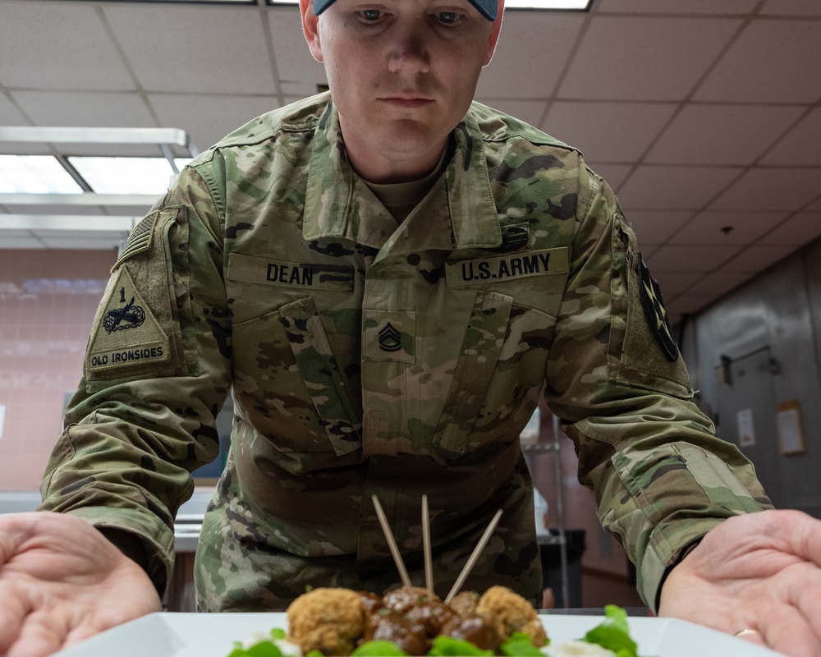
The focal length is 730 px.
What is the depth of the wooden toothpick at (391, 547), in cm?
67.3
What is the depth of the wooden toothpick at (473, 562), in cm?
66.6
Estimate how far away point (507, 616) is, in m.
0.623
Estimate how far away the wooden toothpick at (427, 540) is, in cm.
67.2
